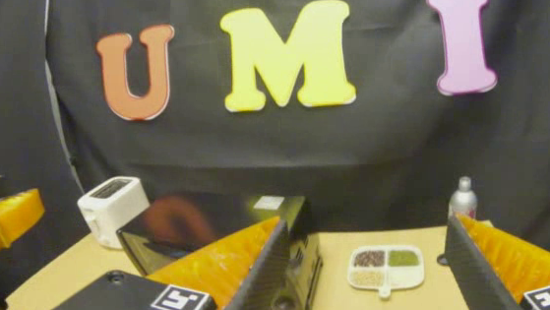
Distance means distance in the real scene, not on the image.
Straight-line distance, the point at (x=497, y=309) to the point at (x=311, y=42): 778 mm.
The z-distance from the camera to the point at (x=170, y=242) is 520 mm.
In camera coordinates, the point at (x=406, y=37) has a depth of 674 mm.
The scene depth at the point at (x=535, y=79) is 587 mm.
The point at (x=374, y=123) is at a depth of 756 mm.
The range from the camera to the point at (x=497, y=309) is 69 mm.
